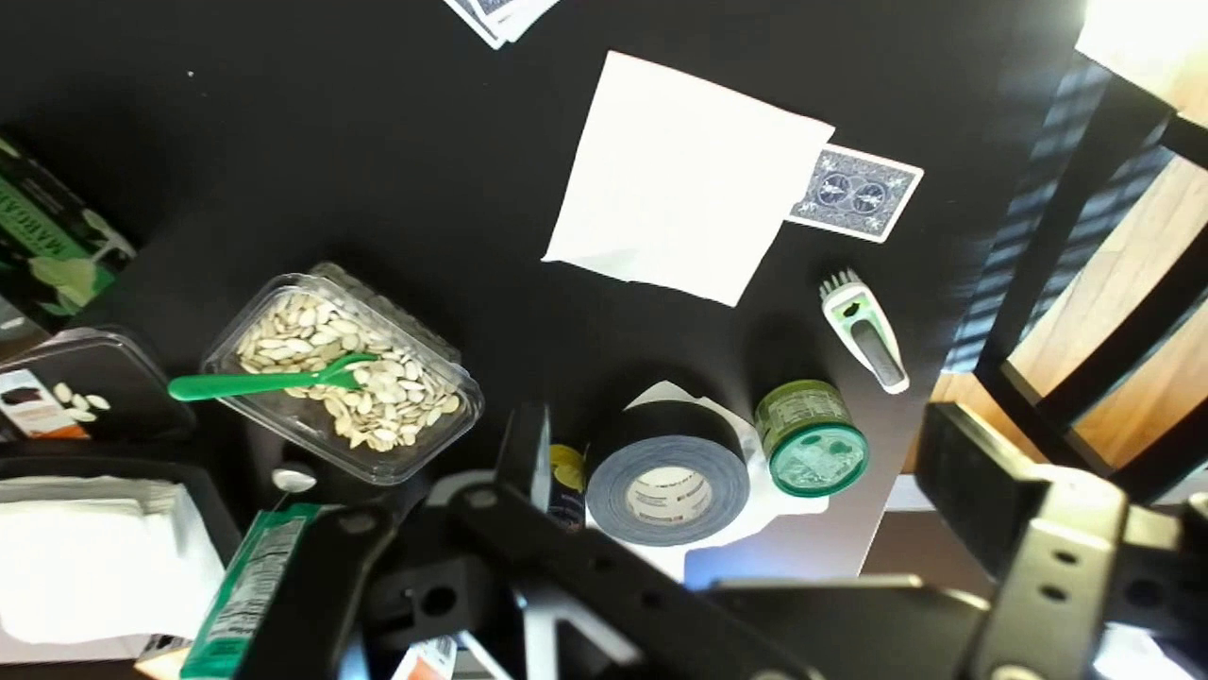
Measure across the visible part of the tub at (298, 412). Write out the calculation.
Physical span: about 18.0 cm
Opposite edges: (242, 310), (446, 446)
Apparent span = sqrt((446 - 242)^2 + (446 - 310)^2) = 245 px
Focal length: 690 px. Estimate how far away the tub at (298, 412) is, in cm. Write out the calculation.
Depth = focal length * physical span / apparent span = 690 * 18.0 / 245 = 50.7 cm
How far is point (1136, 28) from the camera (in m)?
0.721
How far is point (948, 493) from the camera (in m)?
0.147
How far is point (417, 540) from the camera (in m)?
0.111
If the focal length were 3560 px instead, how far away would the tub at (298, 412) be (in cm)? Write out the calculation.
Depth = focal length * physical span / apparent span = 3560 * 18.0 / 245 = 261.6 cm
